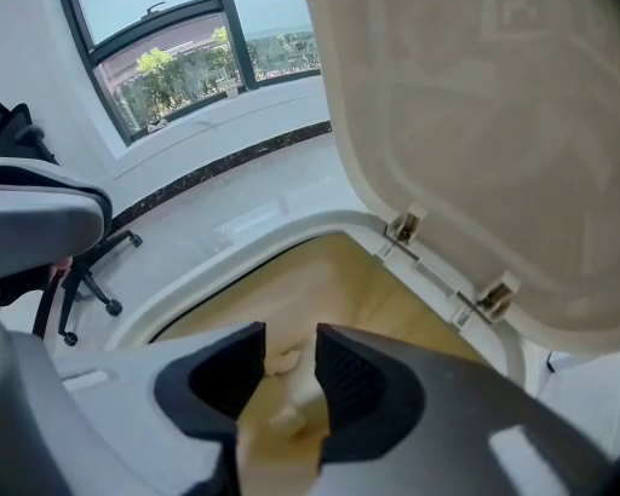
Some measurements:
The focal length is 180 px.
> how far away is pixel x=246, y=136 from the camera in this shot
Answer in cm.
95.8 centimeters.
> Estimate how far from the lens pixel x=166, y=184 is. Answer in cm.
86.9 centimeters.
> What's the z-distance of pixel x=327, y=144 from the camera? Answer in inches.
44.2 inches.
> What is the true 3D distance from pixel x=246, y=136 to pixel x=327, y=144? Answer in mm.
536 millimeters.
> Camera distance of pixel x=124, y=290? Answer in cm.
57.3 centimeters.
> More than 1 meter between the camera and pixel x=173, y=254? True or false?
False.
